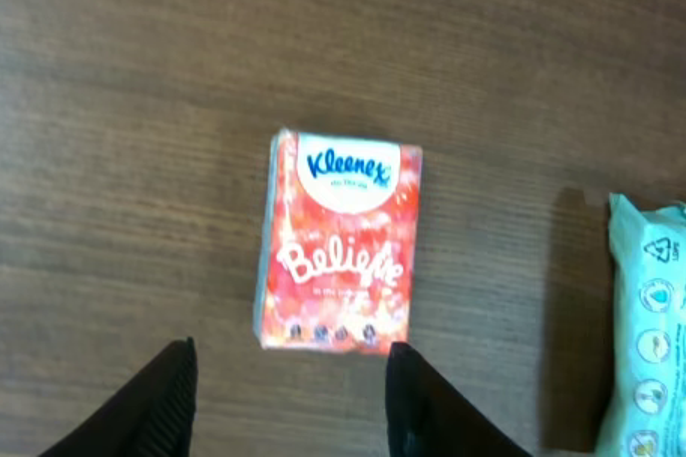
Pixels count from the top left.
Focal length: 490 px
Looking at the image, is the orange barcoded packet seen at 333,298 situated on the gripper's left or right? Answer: Right, that's it.
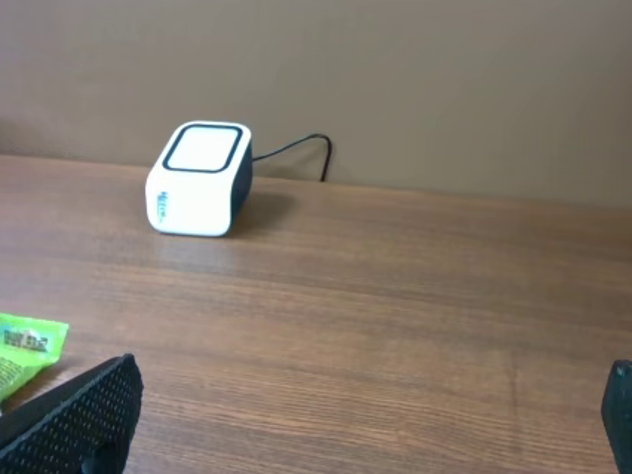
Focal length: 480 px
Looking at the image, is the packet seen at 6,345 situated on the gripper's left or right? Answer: Left, that's it.
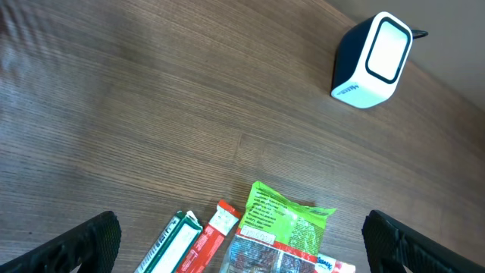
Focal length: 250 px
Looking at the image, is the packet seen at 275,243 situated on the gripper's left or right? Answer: Right, that's it.
